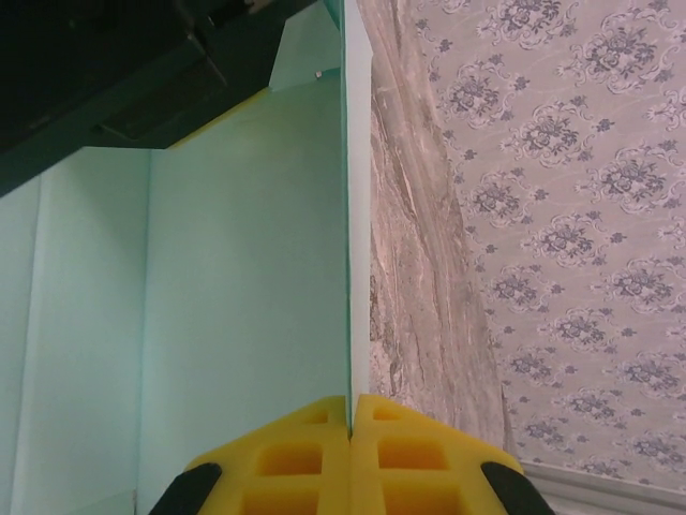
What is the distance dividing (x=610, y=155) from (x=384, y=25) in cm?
24.7

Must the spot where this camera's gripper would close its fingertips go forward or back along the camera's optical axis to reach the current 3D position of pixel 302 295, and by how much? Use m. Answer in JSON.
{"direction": "forward", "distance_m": 0.059}

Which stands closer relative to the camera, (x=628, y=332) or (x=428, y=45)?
(x=428, y=45)

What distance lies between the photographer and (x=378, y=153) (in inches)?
13.13

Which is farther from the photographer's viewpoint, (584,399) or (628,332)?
(584,399)

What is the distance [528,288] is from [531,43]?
267 mm

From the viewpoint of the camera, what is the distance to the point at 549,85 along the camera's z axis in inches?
15.69

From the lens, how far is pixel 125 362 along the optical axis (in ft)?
0.542

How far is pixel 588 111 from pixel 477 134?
0.348 ft

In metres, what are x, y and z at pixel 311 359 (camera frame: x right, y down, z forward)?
(-0.012, 0.036, 0.148)

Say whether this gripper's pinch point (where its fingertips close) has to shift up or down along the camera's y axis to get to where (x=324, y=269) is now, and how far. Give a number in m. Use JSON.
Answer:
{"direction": "up", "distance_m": 0.031}

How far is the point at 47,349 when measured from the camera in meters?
0.142

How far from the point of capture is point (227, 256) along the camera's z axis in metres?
0.163

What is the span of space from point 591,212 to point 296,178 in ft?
1.272

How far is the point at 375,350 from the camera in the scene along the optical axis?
31.0cm

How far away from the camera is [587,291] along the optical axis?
1.535 feet

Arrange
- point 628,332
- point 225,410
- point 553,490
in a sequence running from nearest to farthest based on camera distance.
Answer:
1. point 225,410
2. point 628,332
3. point 553,490

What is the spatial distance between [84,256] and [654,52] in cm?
44.4

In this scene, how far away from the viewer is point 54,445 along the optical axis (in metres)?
0.142

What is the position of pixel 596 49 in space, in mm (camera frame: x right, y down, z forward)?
(224, -185, 369)

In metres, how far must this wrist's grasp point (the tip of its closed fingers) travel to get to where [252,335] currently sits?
0.074

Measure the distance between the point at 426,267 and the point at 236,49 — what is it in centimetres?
33.3

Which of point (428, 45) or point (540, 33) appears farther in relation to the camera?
point (428, 45)

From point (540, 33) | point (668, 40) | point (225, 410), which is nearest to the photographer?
point (225, 410)

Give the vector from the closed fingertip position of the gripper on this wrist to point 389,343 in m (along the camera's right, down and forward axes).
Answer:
(0.034, 0.032, 0.234)

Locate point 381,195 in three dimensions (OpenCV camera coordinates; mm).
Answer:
(29, -49, 332)

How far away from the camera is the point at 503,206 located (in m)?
0.473
